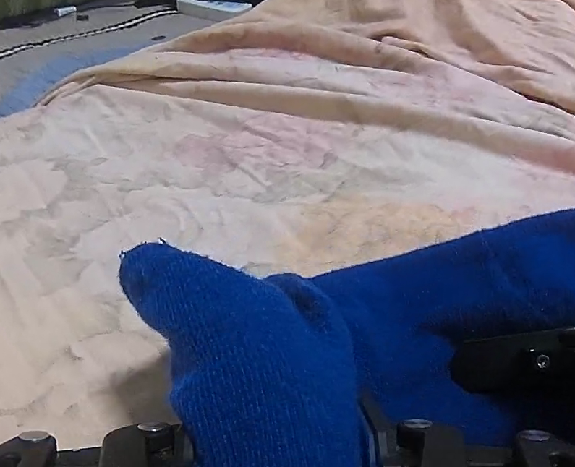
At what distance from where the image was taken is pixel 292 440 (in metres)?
0.10

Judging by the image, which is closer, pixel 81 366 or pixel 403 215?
pixel 81 366

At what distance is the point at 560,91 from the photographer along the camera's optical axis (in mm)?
414

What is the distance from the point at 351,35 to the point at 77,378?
16.39 inches

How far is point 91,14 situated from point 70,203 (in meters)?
0.97

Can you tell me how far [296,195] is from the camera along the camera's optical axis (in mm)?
326

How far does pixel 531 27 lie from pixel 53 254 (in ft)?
1.76

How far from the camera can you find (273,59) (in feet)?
1.54

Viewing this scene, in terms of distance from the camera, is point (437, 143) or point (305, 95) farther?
point (305, 95)

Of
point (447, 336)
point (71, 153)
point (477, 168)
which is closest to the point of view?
point (447, 336)

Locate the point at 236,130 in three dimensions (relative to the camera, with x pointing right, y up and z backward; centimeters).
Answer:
(-3.8, 7.8, -40.4)

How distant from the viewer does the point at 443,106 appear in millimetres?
392

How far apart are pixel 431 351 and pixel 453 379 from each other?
0.036ft

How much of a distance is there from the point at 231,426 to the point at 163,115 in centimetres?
36.9

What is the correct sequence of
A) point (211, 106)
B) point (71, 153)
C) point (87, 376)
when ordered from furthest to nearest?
point (211, 106), point (71, 153), point (87, 376)

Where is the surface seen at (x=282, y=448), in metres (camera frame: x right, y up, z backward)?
(-0.001, -0.040, -0.096)

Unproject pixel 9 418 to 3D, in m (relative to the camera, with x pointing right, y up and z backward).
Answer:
(-0.113, -0.073, -0.190)

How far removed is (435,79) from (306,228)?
0.755 ft

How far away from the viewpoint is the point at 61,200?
33.0cm

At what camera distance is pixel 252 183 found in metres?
0.34

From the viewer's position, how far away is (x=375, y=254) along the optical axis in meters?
0.27

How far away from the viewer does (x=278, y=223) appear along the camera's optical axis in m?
0.30

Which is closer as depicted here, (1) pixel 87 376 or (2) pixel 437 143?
(1) pixel 87 376
